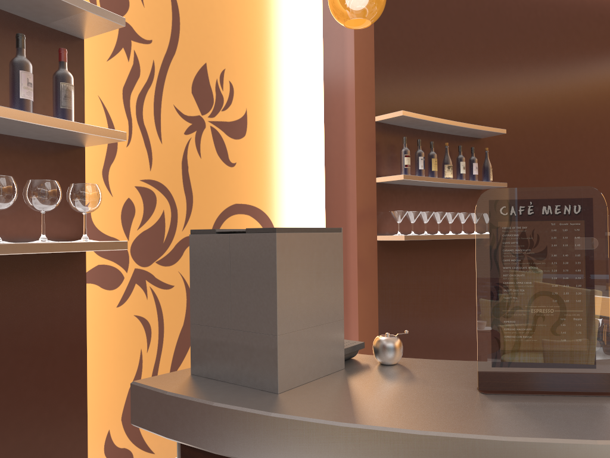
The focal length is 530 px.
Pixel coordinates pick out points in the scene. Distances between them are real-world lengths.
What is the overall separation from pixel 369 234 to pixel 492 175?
4.34ft

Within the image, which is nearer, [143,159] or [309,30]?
[143,159]

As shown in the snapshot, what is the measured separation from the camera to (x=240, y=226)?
386 cm

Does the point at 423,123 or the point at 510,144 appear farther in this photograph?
the point at 510,144

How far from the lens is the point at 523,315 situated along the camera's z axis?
107cm

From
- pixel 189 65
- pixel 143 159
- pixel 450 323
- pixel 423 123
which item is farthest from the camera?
pixel 450 323

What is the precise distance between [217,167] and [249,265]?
2670 millimetres

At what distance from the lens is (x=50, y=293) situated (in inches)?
80.1

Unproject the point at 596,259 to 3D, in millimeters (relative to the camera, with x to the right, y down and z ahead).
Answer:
(585, 62, 1060)

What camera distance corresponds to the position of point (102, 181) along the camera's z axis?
306 centimetres

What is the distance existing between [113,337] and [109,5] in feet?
6.40

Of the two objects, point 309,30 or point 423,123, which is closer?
point 423,123

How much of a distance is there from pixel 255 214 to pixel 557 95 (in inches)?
127

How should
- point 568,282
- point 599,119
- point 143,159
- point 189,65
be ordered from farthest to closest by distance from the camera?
point 599,119 > point 189,65 > point 143,159 > point 568,282

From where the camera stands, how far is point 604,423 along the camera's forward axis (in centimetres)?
89

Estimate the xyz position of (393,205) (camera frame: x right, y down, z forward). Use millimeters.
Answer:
(664, -177, 3964)

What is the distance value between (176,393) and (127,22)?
2761 millimetres

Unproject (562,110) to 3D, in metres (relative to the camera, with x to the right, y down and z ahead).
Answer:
(2.47, -1.14, 5.08)

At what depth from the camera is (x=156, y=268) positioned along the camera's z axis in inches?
131

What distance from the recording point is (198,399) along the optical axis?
1.05 m

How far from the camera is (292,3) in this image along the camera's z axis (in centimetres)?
432

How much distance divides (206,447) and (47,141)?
4.87ft

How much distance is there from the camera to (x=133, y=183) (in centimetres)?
321
